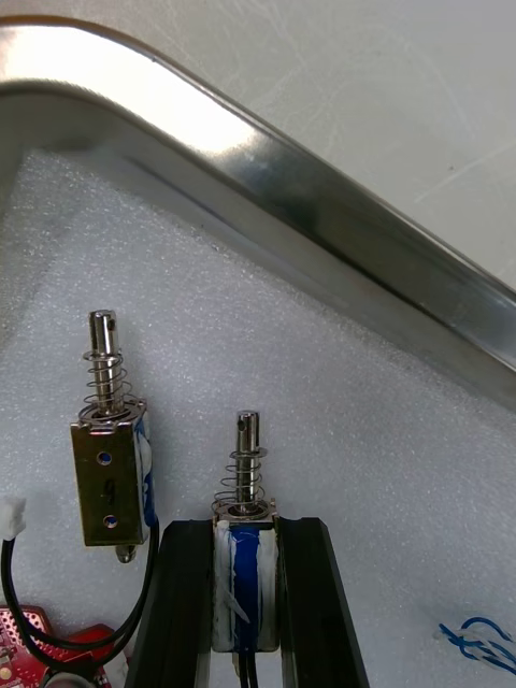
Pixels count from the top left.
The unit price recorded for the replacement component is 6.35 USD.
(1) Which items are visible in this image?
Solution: The image shows two small metal devices with springs and black wires, part of a red circuit board, some blue strands, a metal tray lined with white foam, and a pair of black gripper fingers.
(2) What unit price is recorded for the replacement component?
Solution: The recorded unit price is 6.35 USD.
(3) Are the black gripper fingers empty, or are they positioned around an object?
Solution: The black gripper fingers are positioned on either side of a small spring-loaded device.
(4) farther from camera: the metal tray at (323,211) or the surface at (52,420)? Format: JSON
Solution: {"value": "surface at (52,420)"}
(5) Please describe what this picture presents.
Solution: The picture presents a close view of a foam-lined metal tray in which a black gripper is positioned around one of two small spring-loaded metal devices, with part of a red circuit board at the lower left and blue strands at the lower right.
